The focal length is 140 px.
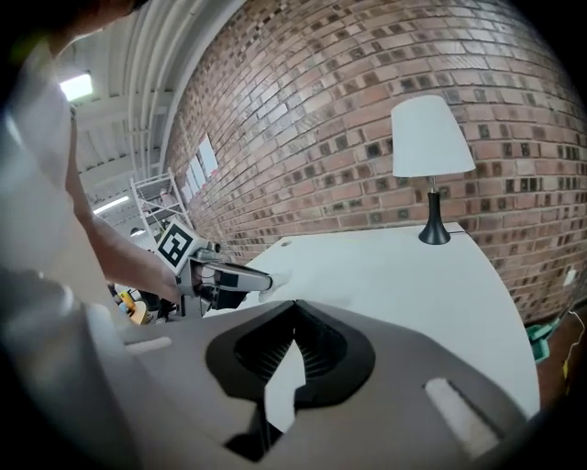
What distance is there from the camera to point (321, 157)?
0.504 m

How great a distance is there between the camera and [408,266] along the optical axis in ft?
0.875

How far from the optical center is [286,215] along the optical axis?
2.403 feet

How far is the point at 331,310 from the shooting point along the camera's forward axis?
88 mm

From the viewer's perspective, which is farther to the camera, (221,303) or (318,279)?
(318,279)

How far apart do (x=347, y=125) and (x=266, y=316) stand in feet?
1.889

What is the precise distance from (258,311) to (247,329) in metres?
0.022

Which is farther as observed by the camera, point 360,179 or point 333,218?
point 333,218

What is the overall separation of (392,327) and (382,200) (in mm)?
500

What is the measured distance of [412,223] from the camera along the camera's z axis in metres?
0.414

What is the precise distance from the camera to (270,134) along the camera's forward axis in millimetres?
574

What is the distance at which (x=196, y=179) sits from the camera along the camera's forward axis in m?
1.186

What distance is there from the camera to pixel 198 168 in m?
1.085

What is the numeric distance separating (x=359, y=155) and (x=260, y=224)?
68.7 cm

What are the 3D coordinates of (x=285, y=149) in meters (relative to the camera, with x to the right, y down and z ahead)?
(-0.041, -0.379, 0.567)

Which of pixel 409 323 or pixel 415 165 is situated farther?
pixel 415 165

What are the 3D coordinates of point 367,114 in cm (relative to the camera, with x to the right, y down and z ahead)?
(24.2, -39.8, 34.7)

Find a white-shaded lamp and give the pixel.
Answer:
(431,137)
